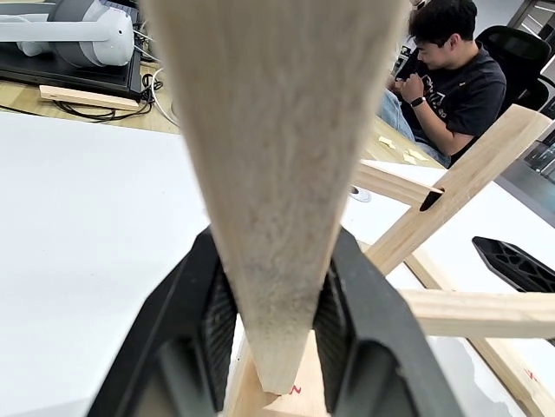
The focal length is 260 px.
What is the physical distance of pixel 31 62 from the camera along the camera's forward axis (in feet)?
1.387

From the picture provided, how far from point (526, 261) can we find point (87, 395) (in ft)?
1.167

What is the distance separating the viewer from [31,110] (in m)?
0.376

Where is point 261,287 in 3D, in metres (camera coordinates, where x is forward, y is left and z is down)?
(0.063, 0.004, 0.017)

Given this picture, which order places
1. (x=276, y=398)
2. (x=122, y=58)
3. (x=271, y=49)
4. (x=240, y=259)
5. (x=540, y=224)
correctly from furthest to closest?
(x=540, y=224) > (x=122, y=58) > (x=276, y=398) > (x=240, y=259) > (x=271, y=49)

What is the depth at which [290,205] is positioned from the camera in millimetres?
49

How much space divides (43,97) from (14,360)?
15.39 inches

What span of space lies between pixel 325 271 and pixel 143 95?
554 millimetres

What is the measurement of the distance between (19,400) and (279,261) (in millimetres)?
223

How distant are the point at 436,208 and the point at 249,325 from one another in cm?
20.5

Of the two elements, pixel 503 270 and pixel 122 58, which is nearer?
pixel 503 270

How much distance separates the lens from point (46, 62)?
1.429 feet

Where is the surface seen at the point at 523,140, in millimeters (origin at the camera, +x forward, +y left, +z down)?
(176, -167, -52)

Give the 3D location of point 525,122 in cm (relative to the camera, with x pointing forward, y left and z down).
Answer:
(17.6, -16.8, -6.4)

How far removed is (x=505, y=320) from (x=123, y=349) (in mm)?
133

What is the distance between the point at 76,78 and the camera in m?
0.432

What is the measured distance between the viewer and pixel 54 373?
0.179 meters

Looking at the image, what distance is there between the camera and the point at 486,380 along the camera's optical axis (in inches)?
11.36

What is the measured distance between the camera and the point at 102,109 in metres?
0.433

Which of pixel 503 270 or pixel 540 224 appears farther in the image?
pixel 540 224

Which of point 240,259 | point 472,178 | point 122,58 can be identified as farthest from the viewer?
point 122,58

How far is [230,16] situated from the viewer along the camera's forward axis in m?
0.031

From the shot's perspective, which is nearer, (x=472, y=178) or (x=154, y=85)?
(x=472, y=178)
